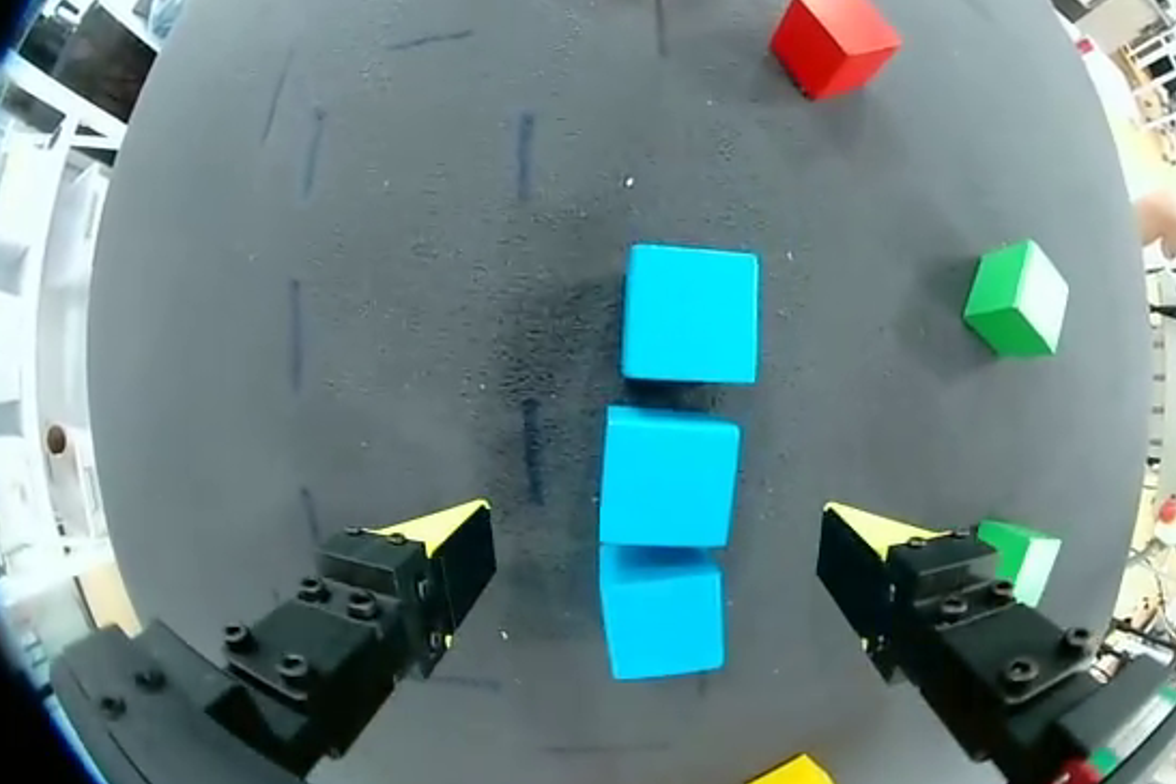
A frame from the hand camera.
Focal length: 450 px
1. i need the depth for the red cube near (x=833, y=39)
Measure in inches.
4.3 inches
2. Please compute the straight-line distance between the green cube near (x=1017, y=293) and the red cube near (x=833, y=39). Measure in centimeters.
10.2 centimeters
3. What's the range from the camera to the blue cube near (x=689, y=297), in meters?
0.100 meters
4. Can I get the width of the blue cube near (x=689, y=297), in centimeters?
3.0 centimeters
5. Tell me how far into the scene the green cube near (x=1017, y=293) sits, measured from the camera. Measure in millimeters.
114 millimeters
